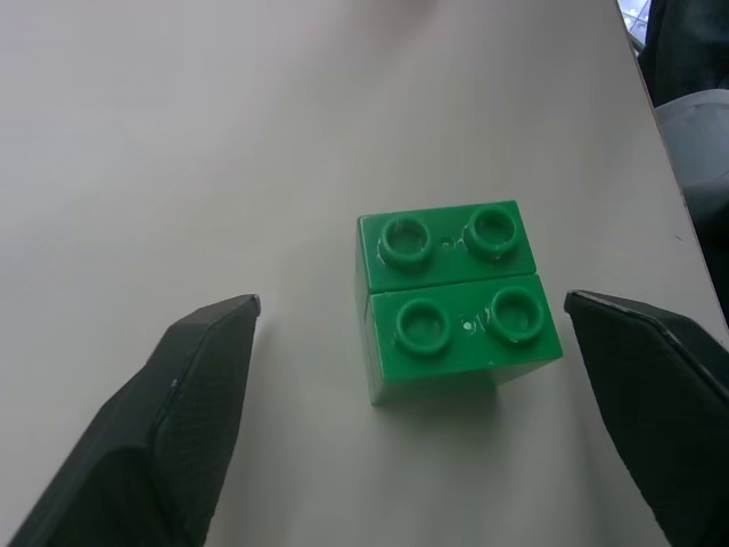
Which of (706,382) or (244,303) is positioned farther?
(244,303)

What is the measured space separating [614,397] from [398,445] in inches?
1.79

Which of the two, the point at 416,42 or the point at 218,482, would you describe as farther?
the point at 416,42

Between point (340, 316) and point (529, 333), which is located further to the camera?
point (340, 316)

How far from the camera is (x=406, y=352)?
81 millimetres

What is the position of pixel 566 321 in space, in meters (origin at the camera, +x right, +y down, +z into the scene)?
(0.050, 0.012, 0.110)

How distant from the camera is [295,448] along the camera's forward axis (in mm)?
100

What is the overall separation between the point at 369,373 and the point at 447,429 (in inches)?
0.87

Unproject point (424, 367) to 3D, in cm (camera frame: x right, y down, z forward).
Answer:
(1.1, 1.6, 8.0)

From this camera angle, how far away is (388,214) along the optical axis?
0.298 feet

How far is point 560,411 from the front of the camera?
0.333 ft

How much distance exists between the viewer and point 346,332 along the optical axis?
0.359ft

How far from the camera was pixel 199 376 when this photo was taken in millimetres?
67

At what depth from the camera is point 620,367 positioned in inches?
3.21

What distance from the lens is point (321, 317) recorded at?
111mm

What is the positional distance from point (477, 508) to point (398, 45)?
0.142 meters

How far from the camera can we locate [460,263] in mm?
89

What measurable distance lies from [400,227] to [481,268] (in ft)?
0.059

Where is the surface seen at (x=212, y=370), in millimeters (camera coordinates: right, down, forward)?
(-25, 16, 73)

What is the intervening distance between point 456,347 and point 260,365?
0.049 meters

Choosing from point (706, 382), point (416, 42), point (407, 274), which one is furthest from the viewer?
point (416, 42)

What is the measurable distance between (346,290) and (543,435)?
0.057 meters

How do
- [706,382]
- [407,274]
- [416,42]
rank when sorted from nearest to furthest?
[706,382] < [407,274] < [416,42]
